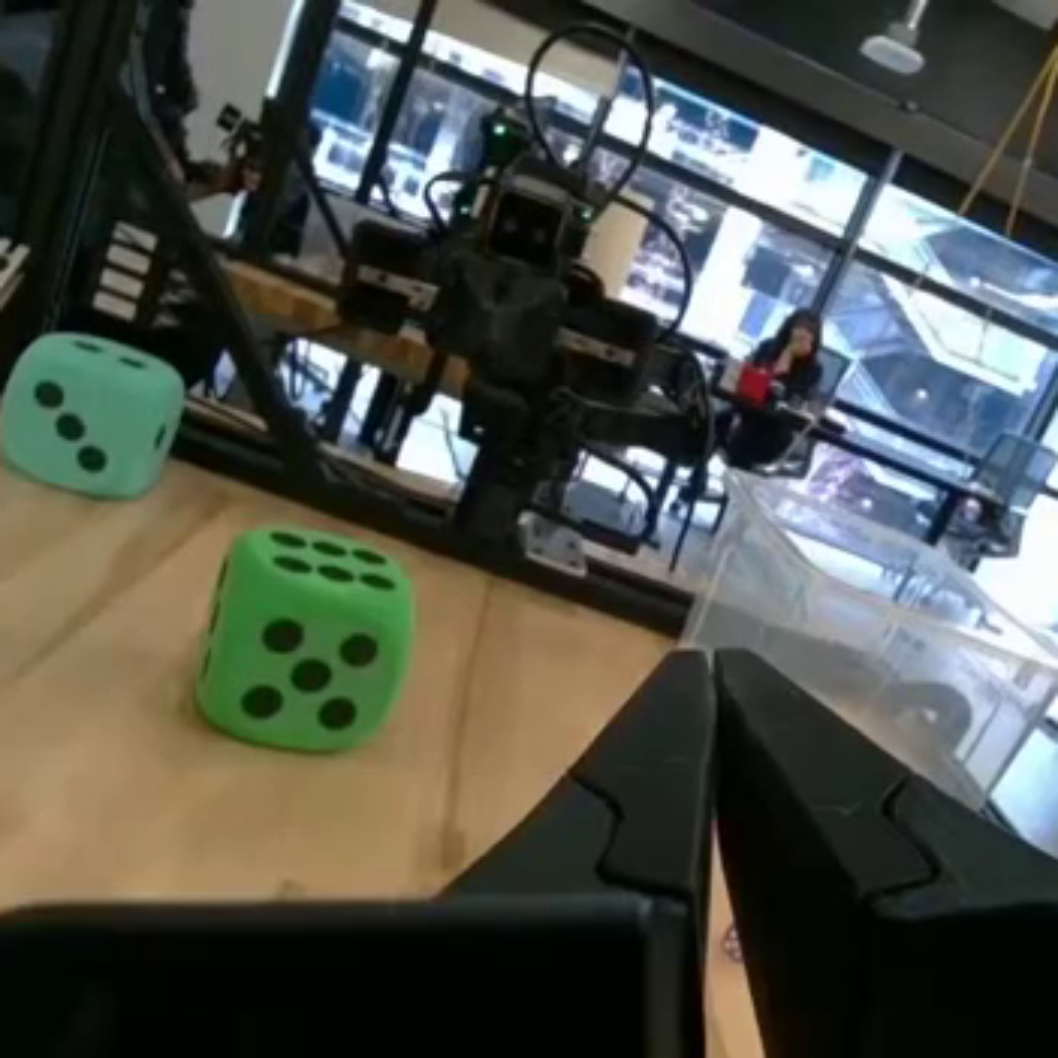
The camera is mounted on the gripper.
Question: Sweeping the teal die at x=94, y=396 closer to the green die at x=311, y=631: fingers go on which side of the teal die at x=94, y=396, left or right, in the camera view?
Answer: left

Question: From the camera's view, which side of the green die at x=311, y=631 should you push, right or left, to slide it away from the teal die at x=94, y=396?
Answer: left

